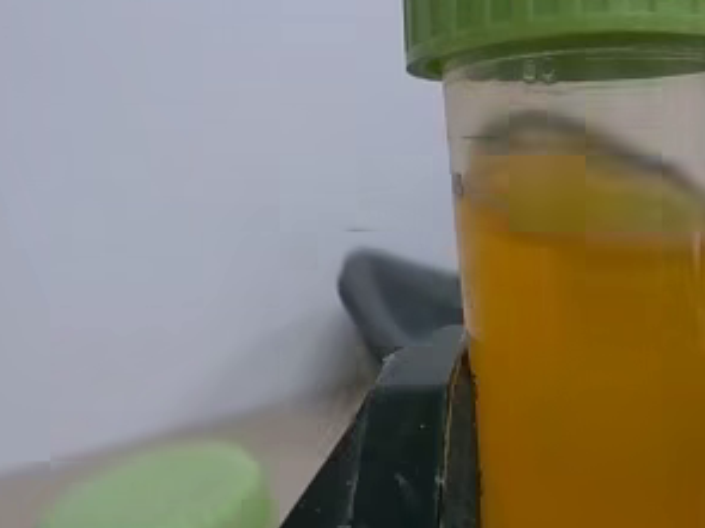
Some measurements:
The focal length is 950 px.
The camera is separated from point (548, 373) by 8 cm.
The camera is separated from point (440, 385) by 8 cm.
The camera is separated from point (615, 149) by 7 cm.
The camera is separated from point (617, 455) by 7 cm.
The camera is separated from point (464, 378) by 8 cm.
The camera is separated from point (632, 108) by 7 cm.
